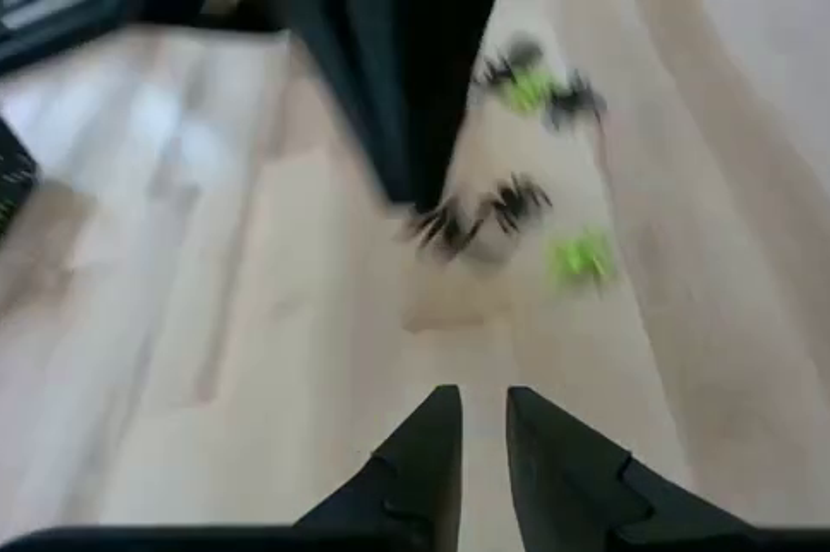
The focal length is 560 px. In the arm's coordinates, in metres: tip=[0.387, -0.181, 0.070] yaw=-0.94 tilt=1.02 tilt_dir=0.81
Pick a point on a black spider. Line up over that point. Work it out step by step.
Black spider: at (575, 100)
Where the gripper would land: (538, 522)
Error right in the image ≈ 0.041 m
Error up in the image ≈ 0.190 m
Image right, in the arm's axes = (cos(yaw), sin(yaw)) = (cos(-0.94), sin(-0.94)) = (0.590, -0.808)
Image up, in the arm's axes = (-sin(yaw), cos(yaw)) = (0.808, 0.590)
Move = error right * image right + error up * image up = 0.041 * (0.590, -0.808) + 0.190 * (0.808, 0.590) = (0.178, 0.079) m
New position = tip + move = (0.387, -0.181) + (0.178, 0.079) = (0.565, -0.102) m
Distance to move = sqrt(0.178^2 + 0.079^2) = 0.195 m
Already lined up (within 0.02 m)? 0.195 >= 0.02, so no
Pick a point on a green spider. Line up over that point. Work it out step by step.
Green spider: at (583, 263)
Where the gripper would land: (538, 522)
Error right in the image ≈ 0.029 m
Error up in the image ≈ 0.092 m
Image right, in the arm's axes = (cos(yaw), sin(yaw)) = (cos(-0.94), sin(-0.94)) = (0.590, -0.808)
Image up, in the arm's axes = (-sin(yaw), cos(yaw)) = (0.808, 0.590)
Move = error right * image right + error up * image up = 0.029 * (0.590, -0.808) + 0.092 * (0.808, 0.590) = (0.091, 0.031) m
New position = tip + move = (0.387, -0.181) + (0.091, 0.031) = (0.478, -0.150) m
Distance to move = sqrt(0.091^2 + 0.031^2) = 0.096 m
Already lined up (within 0.02 m)? 0.096 >= 0.02, so no
